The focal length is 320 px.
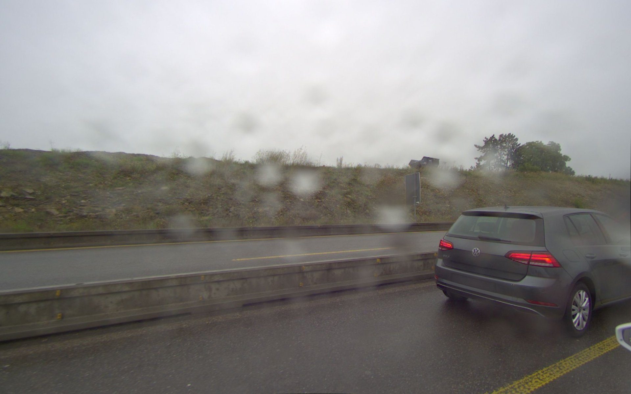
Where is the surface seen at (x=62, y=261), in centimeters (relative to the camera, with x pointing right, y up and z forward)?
(-564, -133, 716)

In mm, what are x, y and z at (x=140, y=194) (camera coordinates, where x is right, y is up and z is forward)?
(-9728, 253, 17781)

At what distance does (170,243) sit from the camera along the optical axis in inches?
418

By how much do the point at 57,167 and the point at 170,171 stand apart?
5754mm

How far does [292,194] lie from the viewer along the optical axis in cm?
2296

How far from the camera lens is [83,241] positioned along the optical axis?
32.1ft

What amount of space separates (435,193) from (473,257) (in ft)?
94.9

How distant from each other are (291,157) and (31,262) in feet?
70.9

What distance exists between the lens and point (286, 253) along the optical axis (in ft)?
28.6

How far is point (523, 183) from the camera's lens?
141 feet

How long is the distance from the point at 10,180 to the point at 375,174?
1024 inches

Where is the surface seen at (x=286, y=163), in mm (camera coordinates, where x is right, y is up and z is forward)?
(-2649, 2963, 27599)

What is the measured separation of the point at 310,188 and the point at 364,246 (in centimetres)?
1463

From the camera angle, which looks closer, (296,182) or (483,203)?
(296,182)

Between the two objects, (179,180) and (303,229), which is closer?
(303,229)

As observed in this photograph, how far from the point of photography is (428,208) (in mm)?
27684

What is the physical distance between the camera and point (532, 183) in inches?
1718

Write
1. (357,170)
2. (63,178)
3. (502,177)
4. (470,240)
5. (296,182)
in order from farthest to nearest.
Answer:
(502,177)
(357,170)
(296,182)
(63,178)
(470,240)

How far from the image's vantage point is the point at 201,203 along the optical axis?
1878cm

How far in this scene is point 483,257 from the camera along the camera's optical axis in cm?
352

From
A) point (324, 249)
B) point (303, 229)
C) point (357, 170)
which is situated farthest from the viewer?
point (357, 170)

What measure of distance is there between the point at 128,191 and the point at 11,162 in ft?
19.7

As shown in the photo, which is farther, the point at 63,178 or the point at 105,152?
the point at 105,152
